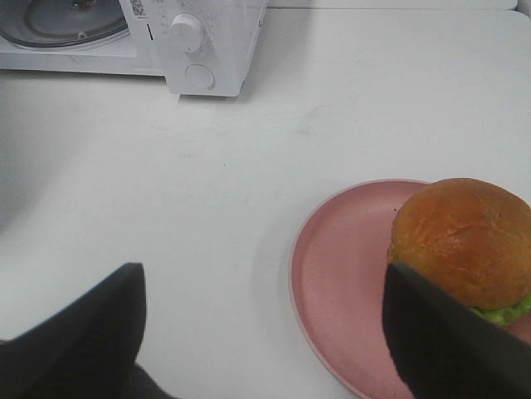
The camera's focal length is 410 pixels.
Lateral offset, tool tip to the burger at pixel 462,241, in millimeters? A rough figure will do. Count right as positive.
137
Self-check: in my camera frame, up or down to aim at the pink plate at pixel 340,291?
down
Give me the side offset to the pink plate at pixel 340,291, measured from the fingertips. In millimeters, please. A rough figure will do. Count right as positive.
70
